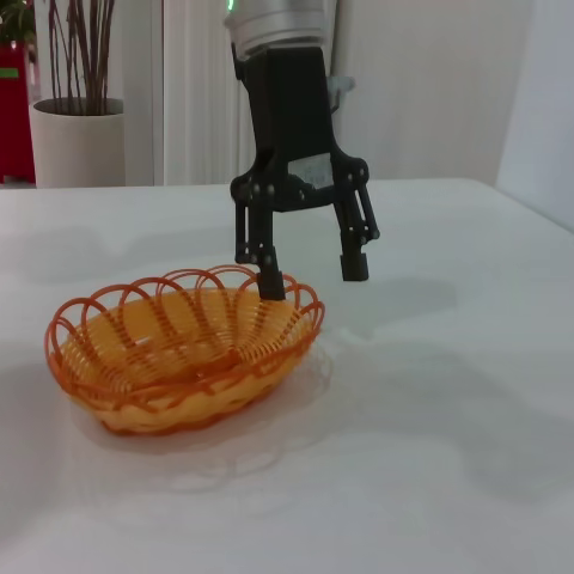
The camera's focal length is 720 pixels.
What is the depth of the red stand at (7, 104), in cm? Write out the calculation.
Physical size ≈ 55.4 cm
Edge pixels: (4, 45), (12, 176)
Size in the image = √((12 − 4)² + (176 − 45)²) = 131 px
Depth = focal length × physical size / size in the image = 720 × 55.4 / 131 = 304.5 cm
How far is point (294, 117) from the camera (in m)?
0.417
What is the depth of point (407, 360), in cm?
48.3
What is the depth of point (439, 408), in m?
0.433
